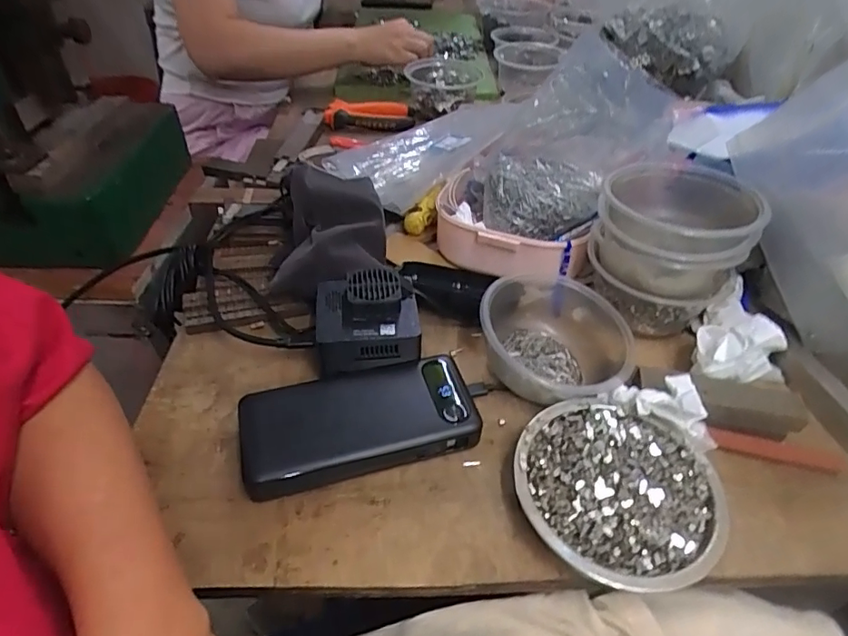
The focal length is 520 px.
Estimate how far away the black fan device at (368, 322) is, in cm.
40.1
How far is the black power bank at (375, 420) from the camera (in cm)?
36.2
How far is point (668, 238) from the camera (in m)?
0.378
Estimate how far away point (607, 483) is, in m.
0.314
